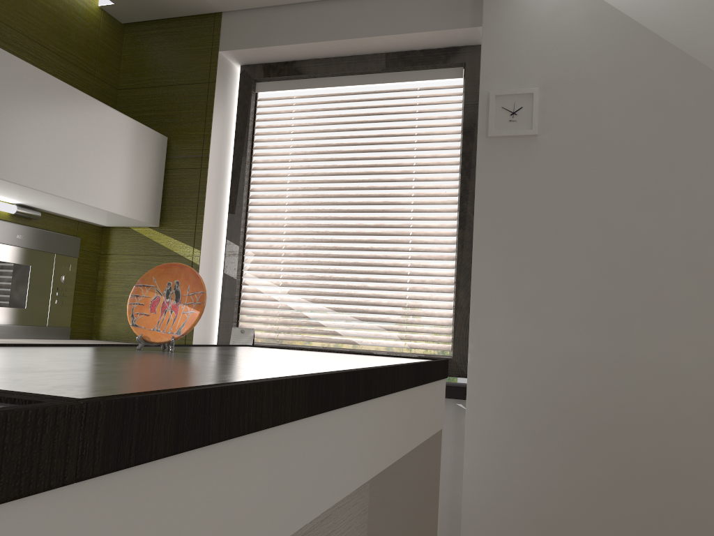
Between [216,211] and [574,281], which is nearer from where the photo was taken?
[574,281]

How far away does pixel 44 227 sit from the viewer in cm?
267

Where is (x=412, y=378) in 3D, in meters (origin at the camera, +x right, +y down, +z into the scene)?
(0.12, 0.24, 1.36)

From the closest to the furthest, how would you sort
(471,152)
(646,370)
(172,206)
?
(646,370) < (471,152) < (172,206)

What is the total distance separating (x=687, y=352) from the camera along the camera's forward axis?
2.07m

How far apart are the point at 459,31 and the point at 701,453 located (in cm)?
184

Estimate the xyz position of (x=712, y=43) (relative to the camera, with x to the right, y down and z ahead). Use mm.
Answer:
(1246, -784, 2164)

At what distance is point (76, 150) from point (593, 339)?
2.05m

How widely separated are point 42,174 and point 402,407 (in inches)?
65.8

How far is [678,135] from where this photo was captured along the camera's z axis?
2162 millimetres

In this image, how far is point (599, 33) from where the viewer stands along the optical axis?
2.29 metres

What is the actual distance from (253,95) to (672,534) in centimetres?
252

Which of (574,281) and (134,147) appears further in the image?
(134,147)

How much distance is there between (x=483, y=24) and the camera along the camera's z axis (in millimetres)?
2430

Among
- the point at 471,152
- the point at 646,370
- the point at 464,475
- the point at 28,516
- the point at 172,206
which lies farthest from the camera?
the point at 172,206

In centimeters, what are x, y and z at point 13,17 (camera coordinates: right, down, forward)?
(-139, -101, 250)

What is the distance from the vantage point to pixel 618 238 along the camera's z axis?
2.18m

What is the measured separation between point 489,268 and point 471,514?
89 cm

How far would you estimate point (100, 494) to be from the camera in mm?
443

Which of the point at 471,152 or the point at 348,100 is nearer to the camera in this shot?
the point at 471,152

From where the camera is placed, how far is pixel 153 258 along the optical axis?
290cm

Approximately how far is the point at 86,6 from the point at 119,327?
4.93ft

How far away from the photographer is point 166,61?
302 centimetres
